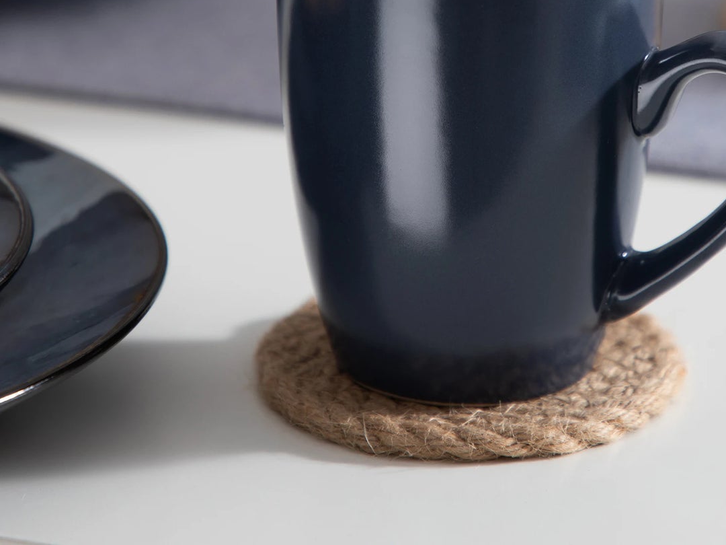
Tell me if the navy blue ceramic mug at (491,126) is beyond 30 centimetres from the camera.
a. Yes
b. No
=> a
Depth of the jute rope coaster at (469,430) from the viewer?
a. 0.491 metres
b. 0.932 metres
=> a
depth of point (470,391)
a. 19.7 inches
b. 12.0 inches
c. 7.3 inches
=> a
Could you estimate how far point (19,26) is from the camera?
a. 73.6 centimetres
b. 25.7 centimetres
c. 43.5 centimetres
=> a
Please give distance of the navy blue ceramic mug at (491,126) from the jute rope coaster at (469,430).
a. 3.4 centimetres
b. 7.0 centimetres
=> b
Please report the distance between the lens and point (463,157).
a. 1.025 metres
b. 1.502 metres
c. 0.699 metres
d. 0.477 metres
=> d
